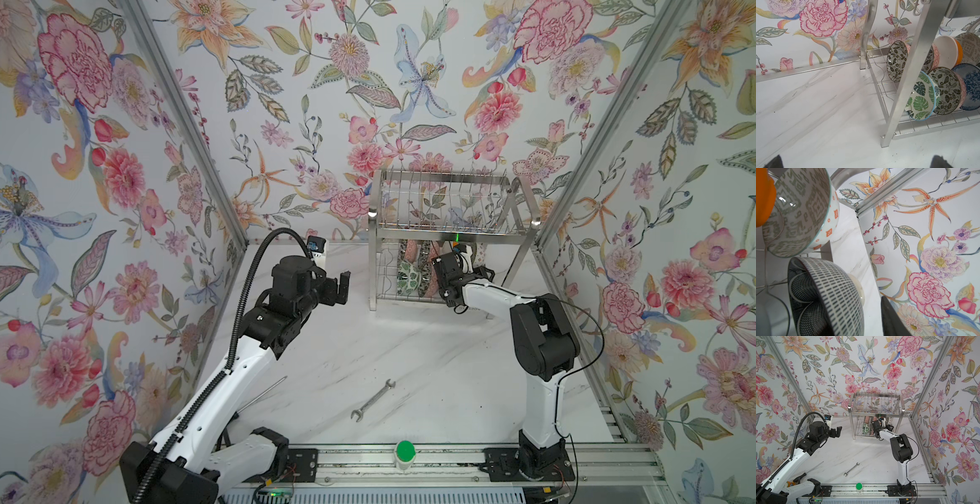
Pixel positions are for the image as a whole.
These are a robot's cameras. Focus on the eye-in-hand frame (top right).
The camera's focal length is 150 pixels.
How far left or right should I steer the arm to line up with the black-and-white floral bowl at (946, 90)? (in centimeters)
Right: 22.2 cm.
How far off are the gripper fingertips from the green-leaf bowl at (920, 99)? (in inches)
13.5 in.
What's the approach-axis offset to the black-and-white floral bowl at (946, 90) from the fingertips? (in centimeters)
26.0 cm.
